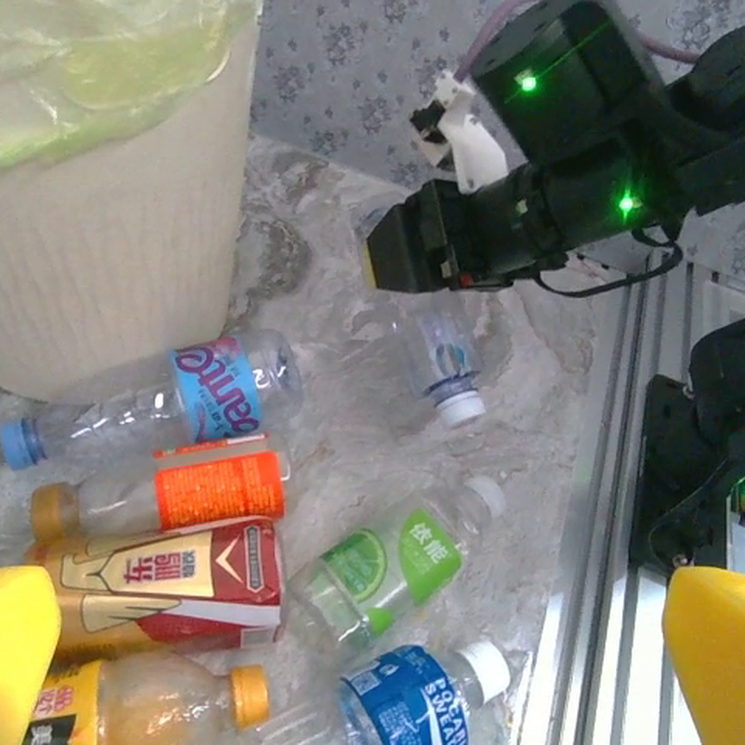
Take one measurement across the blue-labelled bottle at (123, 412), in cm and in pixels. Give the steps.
Real size ≈ 19.6 cm
Endpoints: (0, 442), (297, 371)
Apparent size = sqrt((297 - 0)^2 + (442 - 371)^2) = 305 px
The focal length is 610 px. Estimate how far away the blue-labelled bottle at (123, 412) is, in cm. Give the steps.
Distance from the camera = focal length * real size / apparent size = 610 * 19.6 / 305 = 39.2 cm
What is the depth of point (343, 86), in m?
0.728
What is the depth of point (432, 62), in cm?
67.1
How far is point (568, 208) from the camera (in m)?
0.333
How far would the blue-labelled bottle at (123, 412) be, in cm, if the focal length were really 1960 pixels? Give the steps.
Distance from the camera = focal length * real size / apparent size = 1960 * 19.6 / 305 = 126.0 cm
